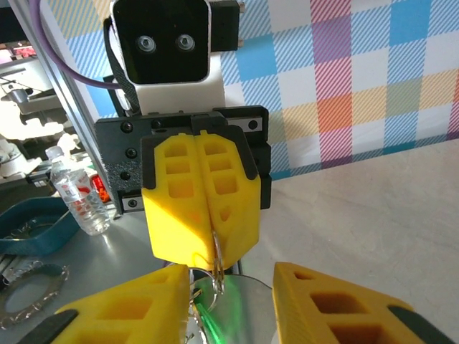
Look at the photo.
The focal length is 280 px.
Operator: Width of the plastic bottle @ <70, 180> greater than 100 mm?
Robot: no
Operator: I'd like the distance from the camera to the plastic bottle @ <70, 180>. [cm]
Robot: around 62.1 cm
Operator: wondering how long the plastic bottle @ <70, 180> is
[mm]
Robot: around 231 mm
